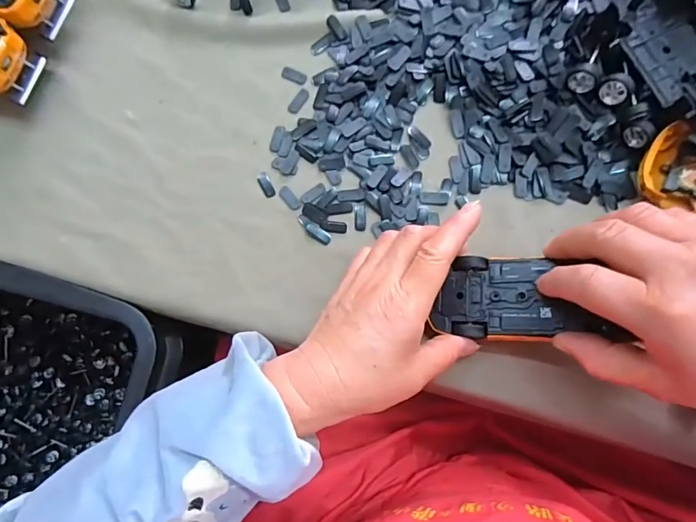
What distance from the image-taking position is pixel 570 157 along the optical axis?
33.1 cm

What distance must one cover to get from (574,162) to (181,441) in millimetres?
307

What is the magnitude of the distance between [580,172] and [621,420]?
16.5 cm

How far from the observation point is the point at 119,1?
36.6 centimetres

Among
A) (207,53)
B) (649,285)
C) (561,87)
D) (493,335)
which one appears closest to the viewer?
(649,285)

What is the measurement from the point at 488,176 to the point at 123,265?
27.2 cm

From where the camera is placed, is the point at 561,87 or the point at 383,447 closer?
the point at 561,87

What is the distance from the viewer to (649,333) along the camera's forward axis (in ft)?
0.719

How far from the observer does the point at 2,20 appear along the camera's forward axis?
32.4 centimetres

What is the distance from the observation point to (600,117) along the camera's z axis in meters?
0.328

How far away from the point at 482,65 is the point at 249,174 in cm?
17.9

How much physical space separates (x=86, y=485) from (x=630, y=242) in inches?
12.34

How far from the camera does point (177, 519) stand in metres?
0.236

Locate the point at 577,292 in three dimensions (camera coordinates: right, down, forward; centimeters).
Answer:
(11.5, 1.7, 24.4)

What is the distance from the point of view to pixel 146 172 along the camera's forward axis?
346 millimetres

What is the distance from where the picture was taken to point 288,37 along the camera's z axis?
361 millimetres

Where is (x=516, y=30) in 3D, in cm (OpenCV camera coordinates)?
(11.5, -15.9, 34.7)

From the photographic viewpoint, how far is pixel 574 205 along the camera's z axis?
332mm

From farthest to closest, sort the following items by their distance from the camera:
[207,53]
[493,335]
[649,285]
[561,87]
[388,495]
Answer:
[388,495]
[207,53]
[561,87]
[493,335]
[649,285]

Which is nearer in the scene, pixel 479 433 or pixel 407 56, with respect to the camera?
pixel 407 56

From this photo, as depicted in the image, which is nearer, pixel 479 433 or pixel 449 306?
pixel 449 306

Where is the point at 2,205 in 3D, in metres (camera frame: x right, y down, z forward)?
(-0.268, -0.043, 0.342)

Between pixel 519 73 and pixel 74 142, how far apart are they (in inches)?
13.12
